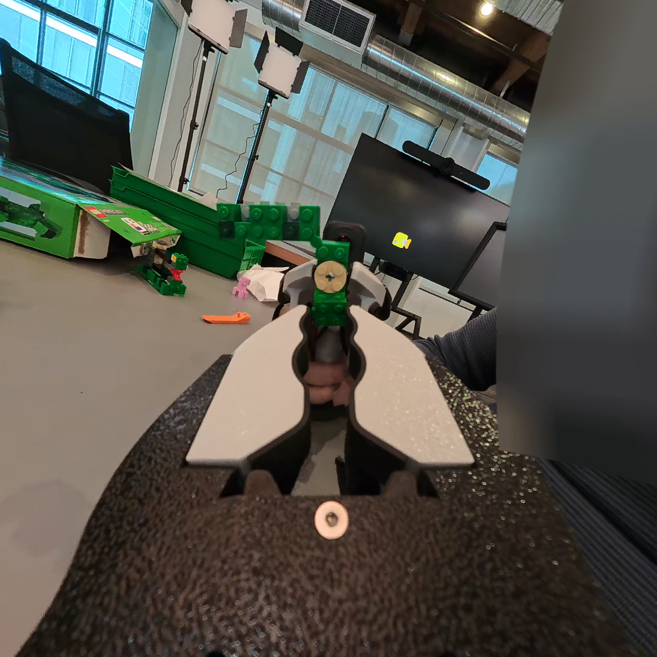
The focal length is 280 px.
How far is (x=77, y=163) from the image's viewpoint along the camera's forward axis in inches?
41.60

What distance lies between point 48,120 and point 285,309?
54.96 inches

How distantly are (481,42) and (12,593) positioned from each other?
4484 millimetres

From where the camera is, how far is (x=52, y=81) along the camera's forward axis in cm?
97.5

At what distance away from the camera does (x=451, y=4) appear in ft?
8.469

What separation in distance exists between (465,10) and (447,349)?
3873mm

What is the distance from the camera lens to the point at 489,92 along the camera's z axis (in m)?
3.005

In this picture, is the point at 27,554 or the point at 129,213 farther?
the point at 129,213

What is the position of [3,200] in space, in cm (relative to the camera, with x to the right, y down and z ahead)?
(-39.8, -15.7, 33.8)

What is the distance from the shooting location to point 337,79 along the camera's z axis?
3625 millimetres

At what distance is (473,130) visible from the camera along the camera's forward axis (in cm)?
348.9

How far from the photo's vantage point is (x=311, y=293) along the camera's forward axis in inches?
7.06

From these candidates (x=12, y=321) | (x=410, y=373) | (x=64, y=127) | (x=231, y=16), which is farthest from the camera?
(x=231, y=16)

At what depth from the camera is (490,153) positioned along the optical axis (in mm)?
3721

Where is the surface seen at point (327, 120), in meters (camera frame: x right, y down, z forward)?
(-0.016, -2.840, 3.772)

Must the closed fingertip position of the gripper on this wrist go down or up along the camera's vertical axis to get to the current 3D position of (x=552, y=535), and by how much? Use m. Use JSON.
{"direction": "down", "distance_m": 0.047}

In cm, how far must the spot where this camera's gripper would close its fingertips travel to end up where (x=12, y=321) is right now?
27.2

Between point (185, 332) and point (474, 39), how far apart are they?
14.142 feet

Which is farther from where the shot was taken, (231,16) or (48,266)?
(231,16)

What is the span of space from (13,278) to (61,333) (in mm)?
123

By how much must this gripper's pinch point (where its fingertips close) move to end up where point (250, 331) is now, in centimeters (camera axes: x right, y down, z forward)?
(-11.4, 1.3, 25.6)

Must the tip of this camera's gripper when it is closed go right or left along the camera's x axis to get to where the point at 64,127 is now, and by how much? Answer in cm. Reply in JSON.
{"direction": "left", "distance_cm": 97.0}

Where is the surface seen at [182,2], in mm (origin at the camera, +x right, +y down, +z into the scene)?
(-731, -1634, 1382)

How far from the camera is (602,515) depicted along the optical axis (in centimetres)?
16.8

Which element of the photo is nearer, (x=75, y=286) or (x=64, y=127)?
(x=75, y=286)

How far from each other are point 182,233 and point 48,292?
1.109 feet

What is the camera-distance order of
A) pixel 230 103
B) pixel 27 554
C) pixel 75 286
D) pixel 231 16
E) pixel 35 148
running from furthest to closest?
pixel 230 103, pixel 231 16, pixel 35 148, pixel 75 286, pixel 27 554
